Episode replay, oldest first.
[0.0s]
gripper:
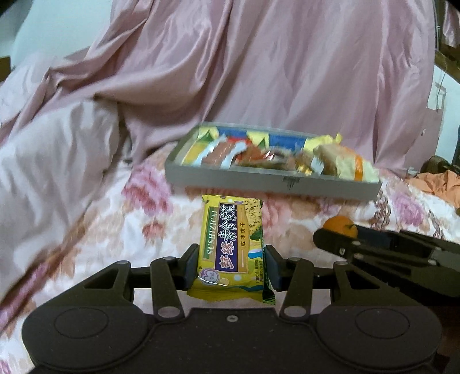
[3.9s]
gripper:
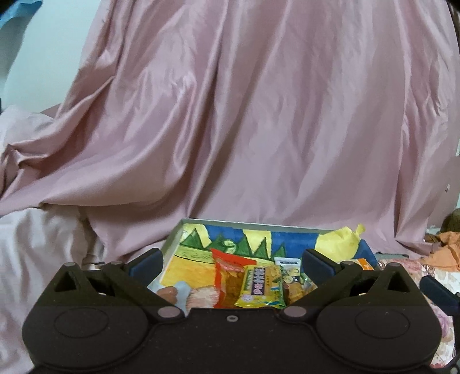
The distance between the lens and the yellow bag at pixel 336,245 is 0.377 metres.
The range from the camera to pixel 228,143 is 0.482 metres.
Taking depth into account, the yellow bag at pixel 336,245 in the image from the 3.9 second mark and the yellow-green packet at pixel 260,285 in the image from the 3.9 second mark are 0.211 metres apart.
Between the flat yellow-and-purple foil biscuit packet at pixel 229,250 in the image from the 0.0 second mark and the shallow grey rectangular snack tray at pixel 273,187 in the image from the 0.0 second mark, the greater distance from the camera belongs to the shallow grey rectangular snack tray.
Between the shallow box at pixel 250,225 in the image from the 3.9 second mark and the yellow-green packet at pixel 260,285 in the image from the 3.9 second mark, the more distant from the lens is the shallow box.
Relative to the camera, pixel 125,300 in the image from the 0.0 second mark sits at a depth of 0.061 metres.
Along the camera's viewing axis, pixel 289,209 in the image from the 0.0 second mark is 0.348 metres out.
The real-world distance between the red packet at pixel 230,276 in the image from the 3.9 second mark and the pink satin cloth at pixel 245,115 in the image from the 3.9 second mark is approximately 0.356 metres.
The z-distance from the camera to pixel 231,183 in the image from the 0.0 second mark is 0.302 metres.
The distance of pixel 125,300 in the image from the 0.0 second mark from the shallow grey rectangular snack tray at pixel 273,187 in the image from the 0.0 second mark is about 0.264 metres.
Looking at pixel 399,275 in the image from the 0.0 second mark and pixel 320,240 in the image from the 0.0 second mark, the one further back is pixel 320,240 in the image from the 0.0 second mark.
